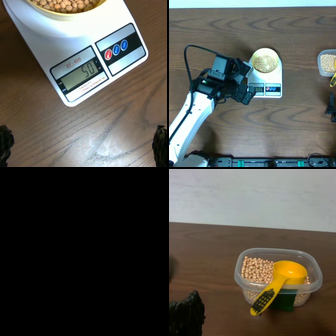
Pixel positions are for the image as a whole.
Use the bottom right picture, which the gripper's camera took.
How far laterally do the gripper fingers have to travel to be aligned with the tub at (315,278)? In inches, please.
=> 3.0 in right
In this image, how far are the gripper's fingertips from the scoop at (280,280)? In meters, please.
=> Around 0.154 m
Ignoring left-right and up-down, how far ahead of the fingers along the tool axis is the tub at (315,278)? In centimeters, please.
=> Around 16.6 cm
